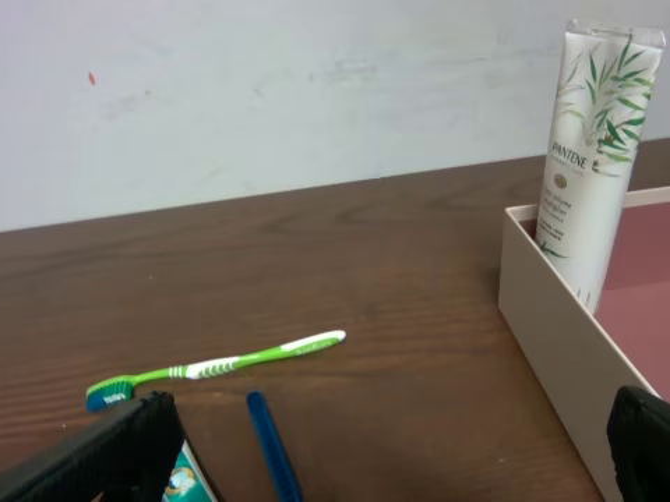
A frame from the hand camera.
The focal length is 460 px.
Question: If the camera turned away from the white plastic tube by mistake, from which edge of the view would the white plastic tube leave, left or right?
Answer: Right.

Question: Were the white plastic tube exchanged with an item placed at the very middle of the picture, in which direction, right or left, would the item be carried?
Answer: Right.

